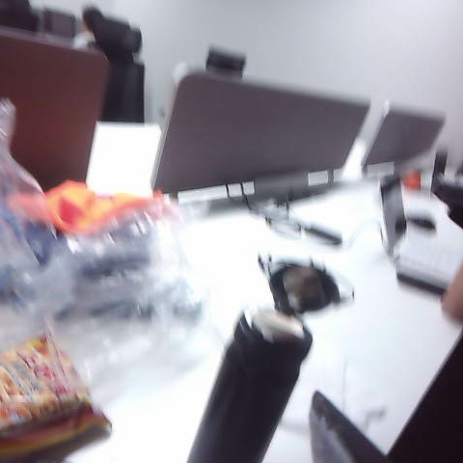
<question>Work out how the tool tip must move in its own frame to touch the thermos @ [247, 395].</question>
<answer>right 6.1 centimeters, then down 20.0 centimeters, then forward 17.6 centimeters</answer>
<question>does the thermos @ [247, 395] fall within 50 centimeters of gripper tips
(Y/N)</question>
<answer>Y</answer>
